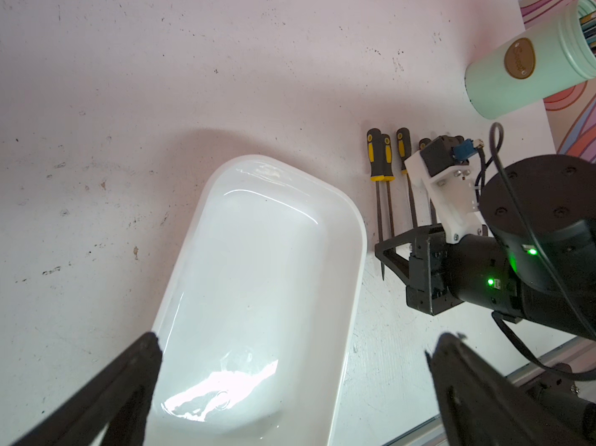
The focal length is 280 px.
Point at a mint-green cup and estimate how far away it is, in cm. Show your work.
Location: (532, 60)
Edges: (525, 31), (551, 95)
Size in pixels = sqrt((551 - 525)^2 + (95 - 31)^2) = 69 px
Real size: about 9.9 cm
Distance from the camera = focal length * real size / size in pixels = 280 * 9.9 / 69 = 40.2 cm
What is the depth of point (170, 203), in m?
0.272
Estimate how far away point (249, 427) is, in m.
0.262
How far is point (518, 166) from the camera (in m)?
0.191
